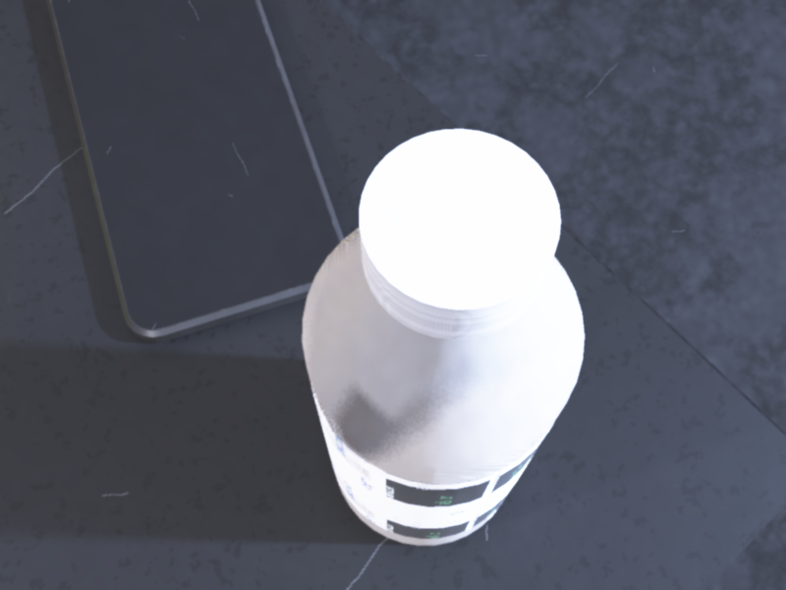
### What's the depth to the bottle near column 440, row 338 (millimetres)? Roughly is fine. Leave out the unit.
150

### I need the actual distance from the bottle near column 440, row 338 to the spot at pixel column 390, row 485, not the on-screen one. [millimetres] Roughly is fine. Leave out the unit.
59

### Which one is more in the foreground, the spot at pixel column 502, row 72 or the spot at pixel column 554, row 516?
spot at pixel column 554, row 516

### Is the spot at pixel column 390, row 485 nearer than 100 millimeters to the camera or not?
Nope.

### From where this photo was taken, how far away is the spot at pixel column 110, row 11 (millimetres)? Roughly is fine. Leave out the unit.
339

